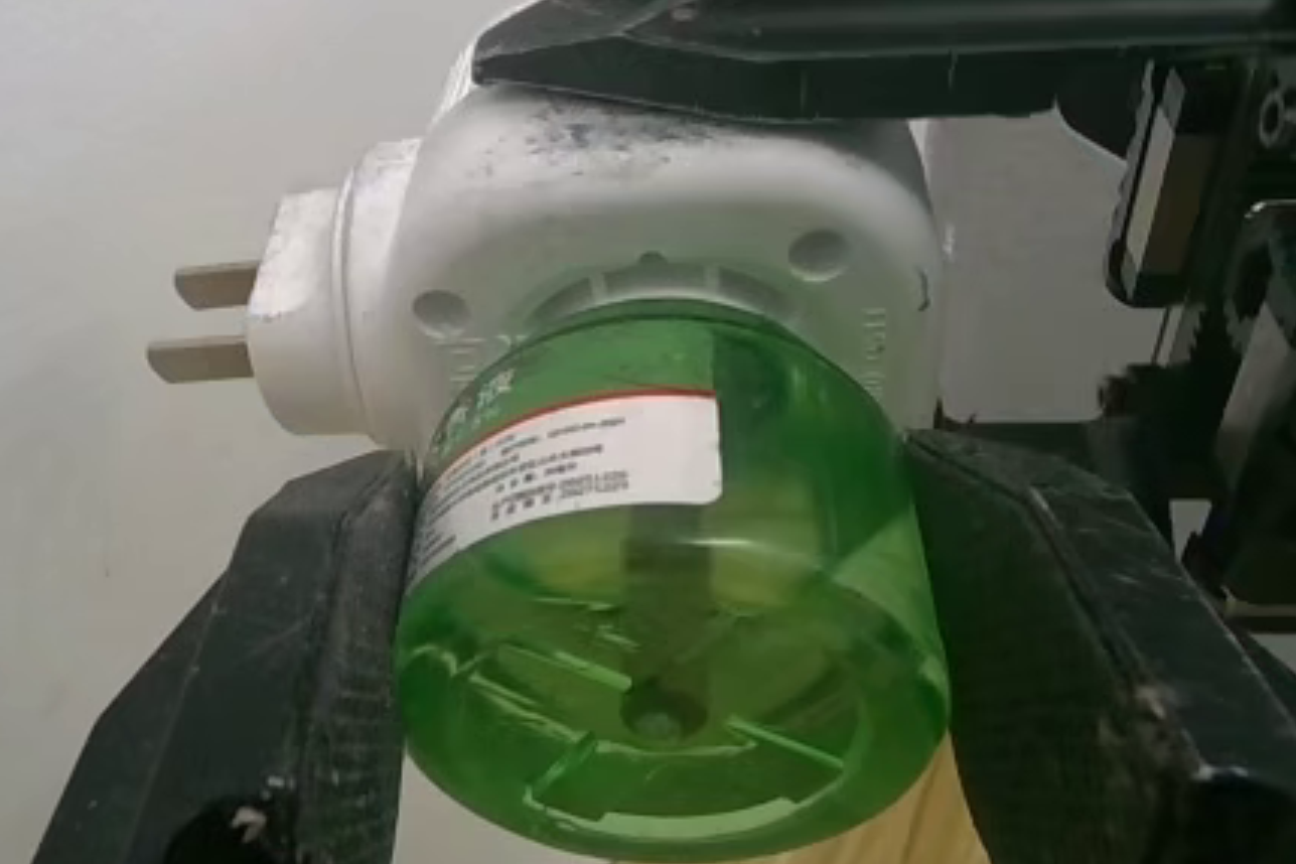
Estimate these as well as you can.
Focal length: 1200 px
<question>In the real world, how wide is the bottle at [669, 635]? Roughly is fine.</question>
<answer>The physical width of the bottle at [669, 635] comes out to 4 cm.</answer>
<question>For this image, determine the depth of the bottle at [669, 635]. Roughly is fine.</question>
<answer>From where the picture was taken, the bottle at [669, 635] is about 9 cm away.</answer>
